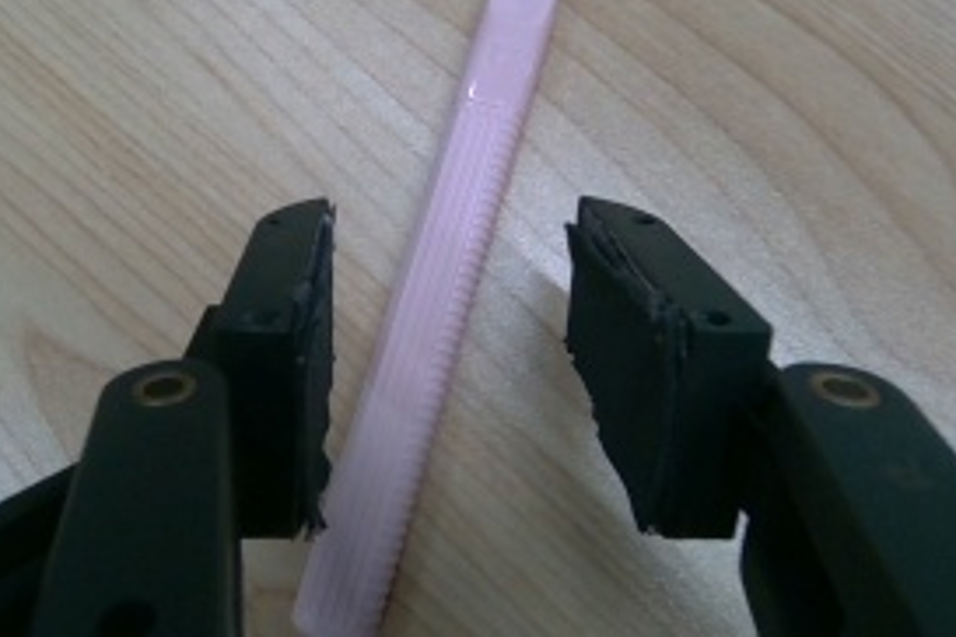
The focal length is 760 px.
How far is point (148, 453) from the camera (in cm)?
6.0
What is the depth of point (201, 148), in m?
0.140
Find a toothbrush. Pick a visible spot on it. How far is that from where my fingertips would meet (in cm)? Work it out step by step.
Where the fingertips would meet: pixel (447, 260), depth ≈ 11.2 cm
Toothbrush: pixel (386, 453), depth ≈ 12.0 cm
Forward = object depth − fingertip depth = 12.0 − 11.2 = 0.8 cm
Right of the fingertips ≈ -0.9 cm
Down from the fingertips ≈ 3.1 cm
Distance = √(forward² + right² + down²) = √(0.8² + (-0.9)² + 3.1²) = 3.3 cm
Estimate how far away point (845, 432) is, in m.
0.062
